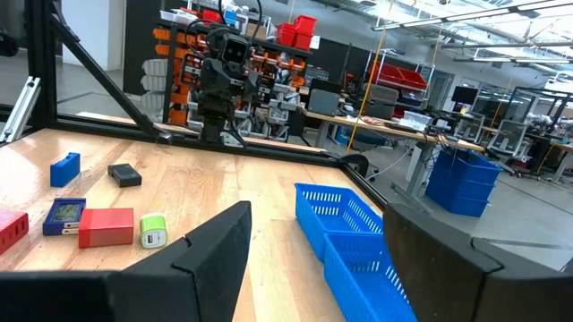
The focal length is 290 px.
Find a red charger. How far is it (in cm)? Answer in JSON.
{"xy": [106, 224], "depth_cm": 33.7}
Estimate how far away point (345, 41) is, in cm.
484.4
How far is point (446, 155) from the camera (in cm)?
311.6
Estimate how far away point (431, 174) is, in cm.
329.4
